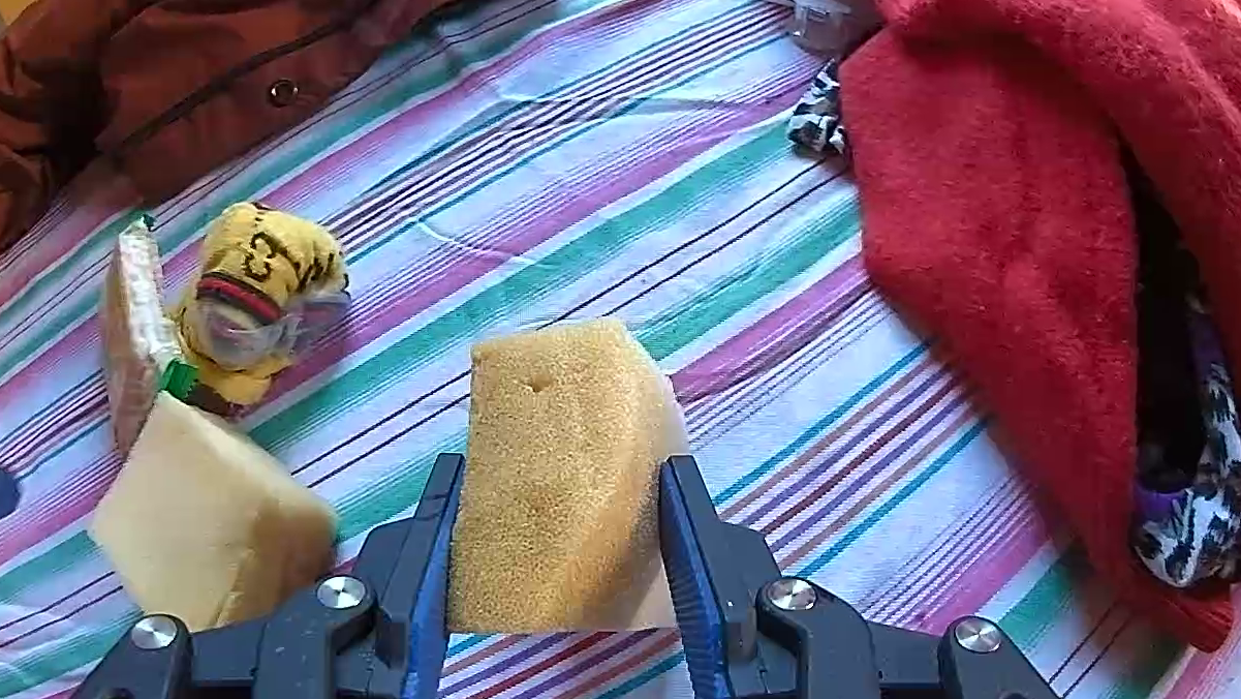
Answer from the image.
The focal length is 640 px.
> Planning a pinch grasp on the yellow sponge wedge: how wide is it in cm? A rough figure will do. Reply in plain English.
That'd be about 3 centimeters.
> Please identify which of the yellow sponge wedge and the striped tablecloth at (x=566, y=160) is nearest the camera. Reply in plain English.
The yellow sponge wedge, I think.
> depth of the red blanket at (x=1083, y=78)
Use cm. A rough figure will do. Reply in plain English.
Somewhere near 12 centimeters.
